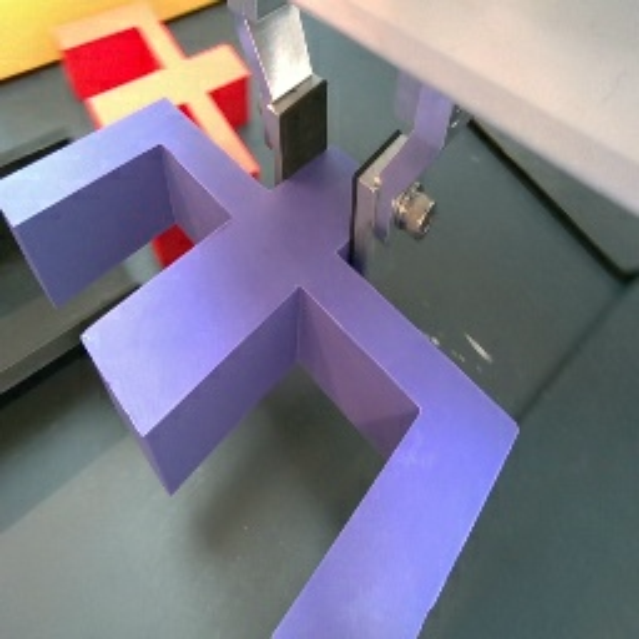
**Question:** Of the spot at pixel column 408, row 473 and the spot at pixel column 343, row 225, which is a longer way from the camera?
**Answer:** spot at pixel column 343, row 225

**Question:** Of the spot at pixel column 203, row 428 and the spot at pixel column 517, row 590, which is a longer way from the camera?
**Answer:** spot at pixel column 517, row 590

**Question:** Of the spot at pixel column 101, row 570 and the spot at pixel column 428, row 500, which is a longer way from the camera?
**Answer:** spot at pixel column 101, row 570

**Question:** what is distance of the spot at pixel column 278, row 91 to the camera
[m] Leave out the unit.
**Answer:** 0.129

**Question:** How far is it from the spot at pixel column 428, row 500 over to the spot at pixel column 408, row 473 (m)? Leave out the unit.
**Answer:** 0.006

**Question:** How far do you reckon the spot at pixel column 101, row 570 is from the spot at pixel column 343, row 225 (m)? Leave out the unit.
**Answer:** 0.155

